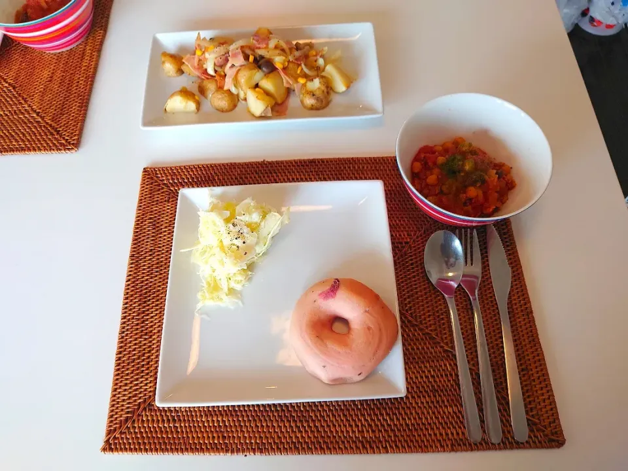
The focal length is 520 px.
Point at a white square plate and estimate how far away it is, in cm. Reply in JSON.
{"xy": [271, 298], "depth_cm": 53.3}
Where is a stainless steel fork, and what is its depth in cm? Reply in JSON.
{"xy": [483, 350], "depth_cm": 49.7}
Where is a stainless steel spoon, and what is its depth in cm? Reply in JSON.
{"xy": [447, 283], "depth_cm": 53.0}
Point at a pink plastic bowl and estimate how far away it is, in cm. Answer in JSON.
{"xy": [489, 137], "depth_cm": 56.6}
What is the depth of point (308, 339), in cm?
47.7
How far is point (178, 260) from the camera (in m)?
0.54
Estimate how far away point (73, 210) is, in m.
0.60
